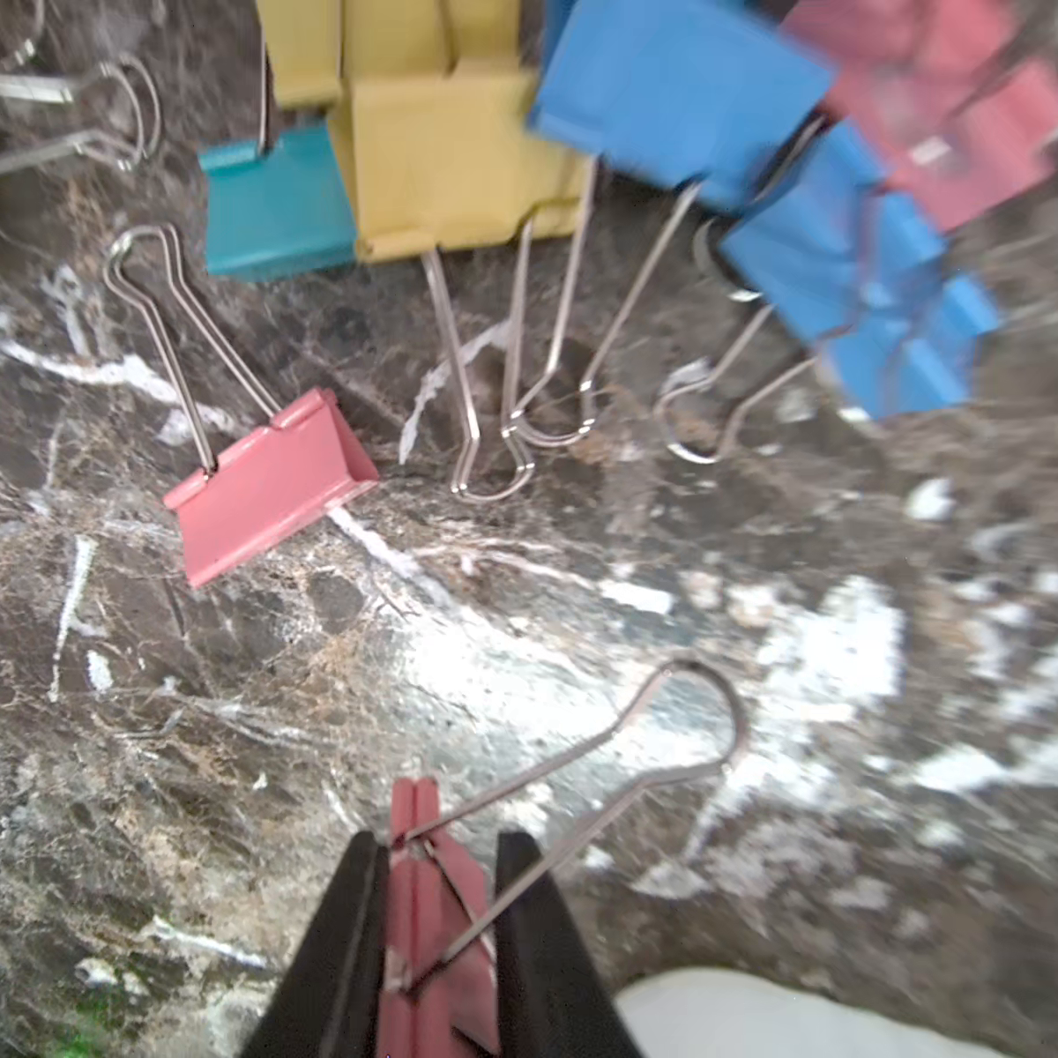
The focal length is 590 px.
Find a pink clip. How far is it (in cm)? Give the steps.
Pixel: (300, 468)
Endpoints: (120, 235), (287, 536)
Size in pixels = sqrt((287 - 120)^2 + (536 - 235)^2) = 344 px
Actual size ≈ 8.3 cm
Distance = focal length * actual size / size in pixels = 590 * 8.3 / 344 = 14.2 cm
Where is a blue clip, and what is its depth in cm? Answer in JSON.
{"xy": [676, 90], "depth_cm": 10.3}
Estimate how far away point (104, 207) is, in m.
0.146
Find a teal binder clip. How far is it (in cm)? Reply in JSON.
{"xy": [282, 226], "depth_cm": 12.5}
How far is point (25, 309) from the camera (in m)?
0.156
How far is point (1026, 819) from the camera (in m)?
0.152
